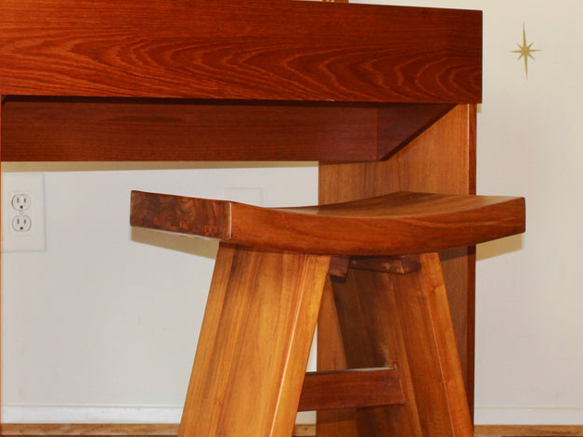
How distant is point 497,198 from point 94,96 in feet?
1.66

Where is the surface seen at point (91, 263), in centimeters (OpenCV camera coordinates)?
(-32, 7, 159)

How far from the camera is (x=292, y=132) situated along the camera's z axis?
1.57 m

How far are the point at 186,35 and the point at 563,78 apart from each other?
796mm

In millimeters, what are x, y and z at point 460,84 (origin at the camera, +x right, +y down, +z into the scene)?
(228, -183, 1383)

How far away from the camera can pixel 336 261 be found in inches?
49.1

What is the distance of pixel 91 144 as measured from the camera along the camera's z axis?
4.74 ft

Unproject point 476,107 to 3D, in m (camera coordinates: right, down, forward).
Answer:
(0.26, -0.16, 1.42)

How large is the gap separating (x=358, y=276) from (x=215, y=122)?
0.37 m

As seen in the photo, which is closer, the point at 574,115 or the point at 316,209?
the point at 316,209

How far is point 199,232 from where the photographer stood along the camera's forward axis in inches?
41.1

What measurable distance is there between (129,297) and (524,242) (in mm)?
661

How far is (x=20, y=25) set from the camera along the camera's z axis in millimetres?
1067

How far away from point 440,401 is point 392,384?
0.06 meters

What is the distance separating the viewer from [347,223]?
3.53ft

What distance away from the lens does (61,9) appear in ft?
3.58

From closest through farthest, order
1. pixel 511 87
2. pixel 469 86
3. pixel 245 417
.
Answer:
pixel 245 417 → pixel 469 86 → pixel 511 87

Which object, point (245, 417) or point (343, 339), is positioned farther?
point (343, 339)

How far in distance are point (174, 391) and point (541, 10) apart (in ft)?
2.86

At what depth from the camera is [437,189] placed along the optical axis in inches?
58.5

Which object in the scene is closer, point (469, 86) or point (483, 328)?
point (469, 86)

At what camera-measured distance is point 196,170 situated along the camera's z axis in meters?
1.63

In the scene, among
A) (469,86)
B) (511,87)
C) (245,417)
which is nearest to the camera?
(245,417)
